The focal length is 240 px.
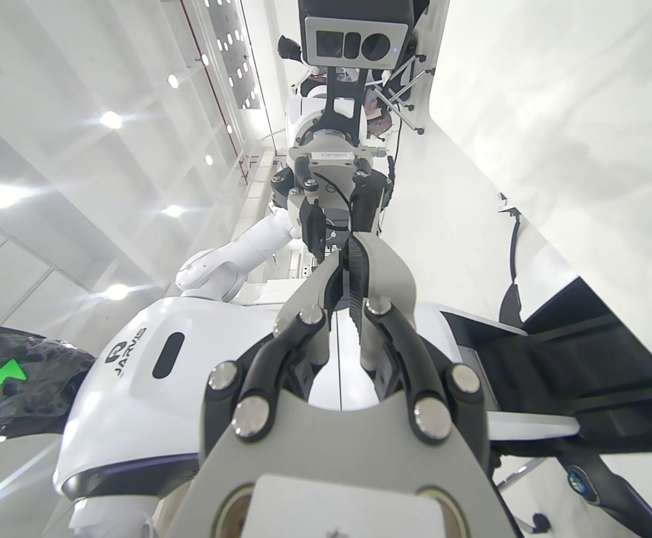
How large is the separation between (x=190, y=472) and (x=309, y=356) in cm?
45.1

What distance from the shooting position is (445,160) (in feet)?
5.910

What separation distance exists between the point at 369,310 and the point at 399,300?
0.014m

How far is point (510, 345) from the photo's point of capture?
60.1 cm

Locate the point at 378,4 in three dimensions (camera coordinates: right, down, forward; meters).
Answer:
(0.030, -0.150, 0.120)

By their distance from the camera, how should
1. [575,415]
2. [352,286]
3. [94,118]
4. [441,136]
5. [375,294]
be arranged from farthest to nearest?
1. [94,118]
2. [441,136]
3. [575,415]
4. [352,286]
5. [375,294]

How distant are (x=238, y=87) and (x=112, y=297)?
5451 millimetres

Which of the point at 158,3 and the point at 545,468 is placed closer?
the point at 545,468

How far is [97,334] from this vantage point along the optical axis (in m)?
4.608

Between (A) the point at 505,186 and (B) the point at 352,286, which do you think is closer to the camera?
(B) the point at 352,286

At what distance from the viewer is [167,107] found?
4780mm

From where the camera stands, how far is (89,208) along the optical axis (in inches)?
158.57

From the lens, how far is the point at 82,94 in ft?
12.255

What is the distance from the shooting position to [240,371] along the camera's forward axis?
77 mm

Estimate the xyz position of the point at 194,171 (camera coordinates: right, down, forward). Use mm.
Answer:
(-2895, -2198, 5393)

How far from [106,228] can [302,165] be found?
17.939ft

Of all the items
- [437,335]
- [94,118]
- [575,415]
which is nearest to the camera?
[437,335]

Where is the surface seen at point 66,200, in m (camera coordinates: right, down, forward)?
(-3.794, -1.042, 3.794)

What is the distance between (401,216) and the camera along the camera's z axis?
3.125 m

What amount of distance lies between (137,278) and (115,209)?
1.290m

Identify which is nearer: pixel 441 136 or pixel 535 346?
pixel 535 346

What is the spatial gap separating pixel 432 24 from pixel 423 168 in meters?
1.179

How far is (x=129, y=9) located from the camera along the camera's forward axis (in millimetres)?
4006
